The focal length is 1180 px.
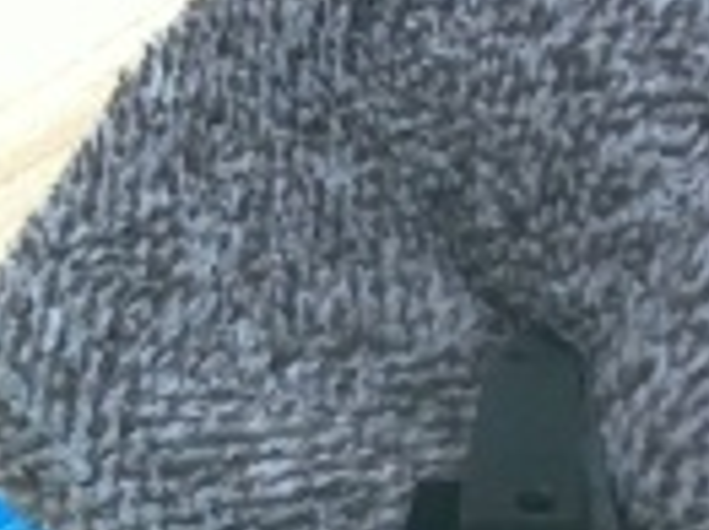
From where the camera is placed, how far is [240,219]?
0.108m

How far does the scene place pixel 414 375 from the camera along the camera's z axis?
10.1cm

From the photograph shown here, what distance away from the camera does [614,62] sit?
9.5 cm

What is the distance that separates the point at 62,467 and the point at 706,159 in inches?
2.39

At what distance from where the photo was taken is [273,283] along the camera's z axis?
0.105m

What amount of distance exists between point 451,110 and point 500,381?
1.01 inches

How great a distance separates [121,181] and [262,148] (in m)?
0.013

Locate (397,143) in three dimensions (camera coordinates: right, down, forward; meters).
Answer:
(0.004, -0.011, 0.105)

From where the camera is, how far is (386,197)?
10.6 centimetres

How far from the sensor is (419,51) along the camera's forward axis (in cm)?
10.3

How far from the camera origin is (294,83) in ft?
0.357

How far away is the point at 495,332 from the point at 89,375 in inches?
1.38

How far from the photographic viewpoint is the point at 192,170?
0.110m

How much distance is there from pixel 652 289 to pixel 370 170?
0.030 metres

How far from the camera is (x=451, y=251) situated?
10.4 centimetres

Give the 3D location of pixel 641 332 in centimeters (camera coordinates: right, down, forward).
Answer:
(2.2, 0.5, 8.7)

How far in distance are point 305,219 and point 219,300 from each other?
0.034 feet

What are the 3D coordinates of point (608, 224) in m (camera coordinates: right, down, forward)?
(0.021, -0.003, 0.094)
